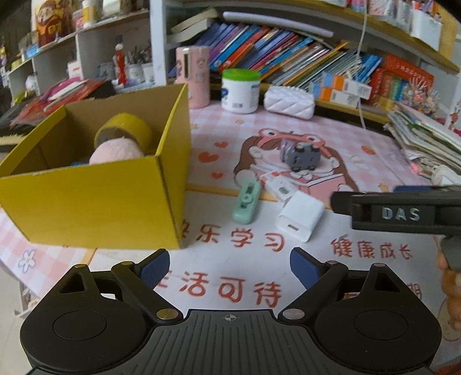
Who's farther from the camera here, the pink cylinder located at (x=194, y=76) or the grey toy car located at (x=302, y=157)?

The pink cylinder is farther.

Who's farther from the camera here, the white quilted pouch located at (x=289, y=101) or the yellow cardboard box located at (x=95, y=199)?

The white quilted pouch is farther.

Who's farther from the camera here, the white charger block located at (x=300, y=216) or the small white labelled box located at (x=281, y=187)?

The small white labelled box is farther.

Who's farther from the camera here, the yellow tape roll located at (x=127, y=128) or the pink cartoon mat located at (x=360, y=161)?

The pink cartoon mat is farther.

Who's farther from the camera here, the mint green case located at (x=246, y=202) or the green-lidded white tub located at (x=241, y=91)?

The green-lidded white tub is farther.

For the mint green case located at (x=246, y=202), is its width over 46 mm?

no

